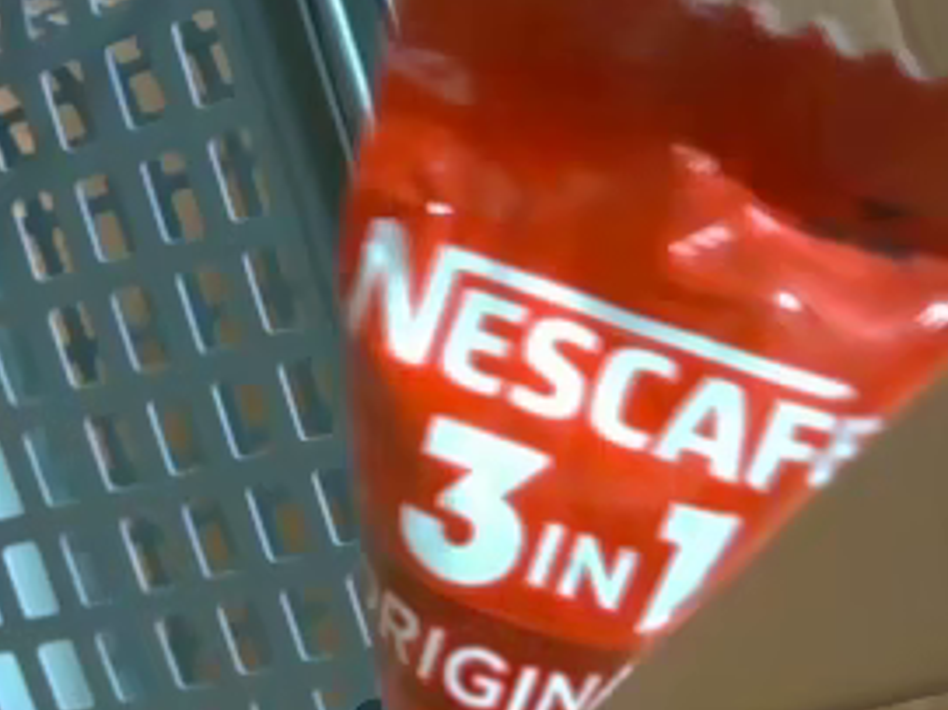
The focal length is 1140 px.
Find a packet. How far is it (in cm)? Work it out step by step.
Location: (697, 222)
Opposite edges: (385, 72), (789, 508)
Size in the image = sqrt((789 - 385)^2 + (508 - 72)^2) = 594 px
Actual size: about 3.3 cm
Depth = focal length * actual size / size in the image = 1140 * 3.3 / 594 = 6.3 cm
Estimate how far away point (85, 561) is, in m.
0.377
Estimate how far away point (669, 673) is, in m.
0.783
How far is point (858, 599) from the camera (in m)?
0.763
